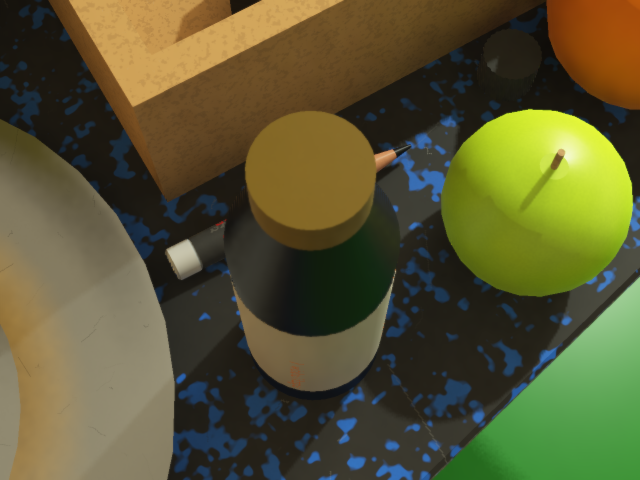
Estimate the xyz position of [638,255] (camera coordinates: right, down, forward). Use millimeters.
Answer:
(119, 6, 368)

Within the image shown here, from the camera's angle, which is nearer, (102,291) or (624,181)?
(624,181)

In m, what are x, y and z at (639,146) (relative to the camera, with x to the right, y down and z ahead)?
(0.125, -0.036, 0.384)

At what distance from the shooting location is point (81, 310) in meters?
0.35

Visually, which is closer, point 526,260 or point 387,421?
point 526,260

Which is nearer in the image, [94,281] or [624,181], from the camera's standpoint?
[624,181]

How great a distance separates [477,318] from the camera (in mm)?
359

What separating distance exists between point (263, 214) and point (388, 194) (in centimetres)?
15.9

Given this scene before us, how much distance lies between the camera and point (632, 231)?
37.1 centimetres

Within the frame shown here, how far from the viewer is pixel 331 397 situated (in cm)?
34.8

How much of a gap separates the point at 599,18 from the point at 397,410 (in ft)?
0.50

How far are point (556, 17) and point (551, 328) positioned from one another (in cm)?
11.3

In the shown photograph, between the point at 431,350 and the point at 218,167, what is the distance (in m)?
0.10

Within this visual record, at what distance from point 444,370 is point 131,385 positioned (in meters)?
0.11

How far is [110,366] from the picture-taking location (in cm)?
34.0

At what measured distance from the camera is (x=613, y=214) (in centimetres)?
31.9

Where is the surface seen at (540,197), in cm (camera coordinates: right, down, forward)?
(7.0, -1.3, 31.3)

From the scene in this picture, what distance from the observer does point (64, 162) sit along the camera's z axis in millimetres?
365

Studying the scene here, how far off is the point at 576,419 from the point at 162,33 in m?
0.83

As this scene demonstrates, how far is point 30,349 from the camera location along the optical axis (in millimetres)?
348

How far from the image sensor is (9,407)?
13.51 inches
